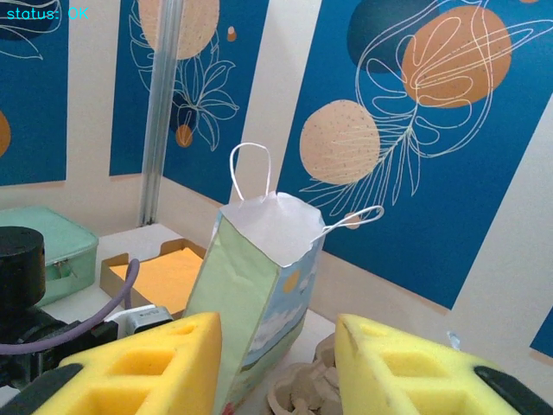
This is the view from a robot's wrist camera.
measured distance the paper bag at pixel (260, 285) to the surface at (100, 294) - 419 mm
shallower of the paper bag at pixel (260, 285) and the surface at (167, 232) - the paper bag at pixel (260, 285)
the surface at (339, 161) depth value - 691 mm
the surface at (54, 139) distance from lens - 733 mm
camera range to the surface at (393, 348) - 71 mm
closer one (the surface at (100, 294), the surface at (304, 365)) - the surface at (304, 365)
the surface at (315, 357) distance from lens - 481 mm
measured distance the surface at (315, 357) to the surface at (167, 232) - 593 mm
